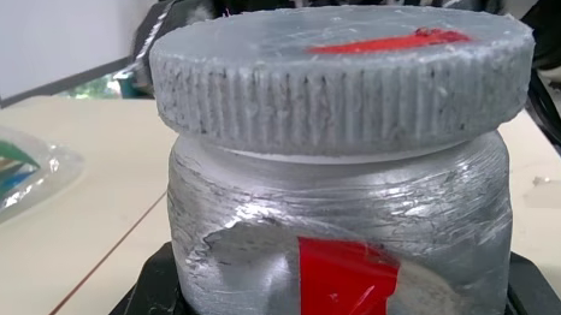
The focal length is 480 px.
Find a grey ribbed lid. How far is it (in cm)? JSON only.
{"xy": [454, 87], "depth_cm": 5.3}
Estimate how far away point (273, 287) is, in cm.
6.0
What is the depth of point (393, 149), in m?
0.053
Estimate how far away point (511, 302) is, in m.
0.069
